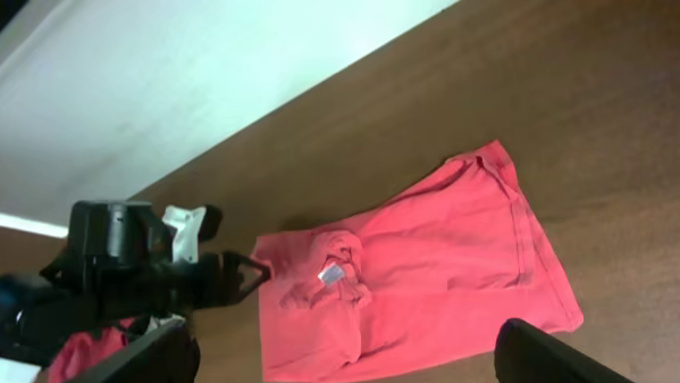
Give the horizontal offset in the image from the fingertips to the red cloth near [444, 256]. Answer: right by 13.8 cm
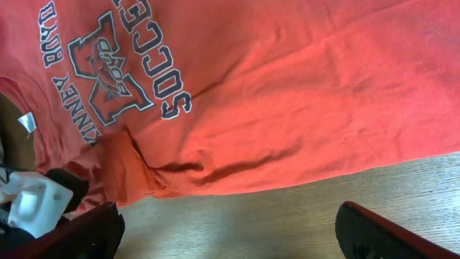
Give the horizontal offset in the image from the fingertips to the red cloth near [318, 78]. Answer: right by 9.0 cm
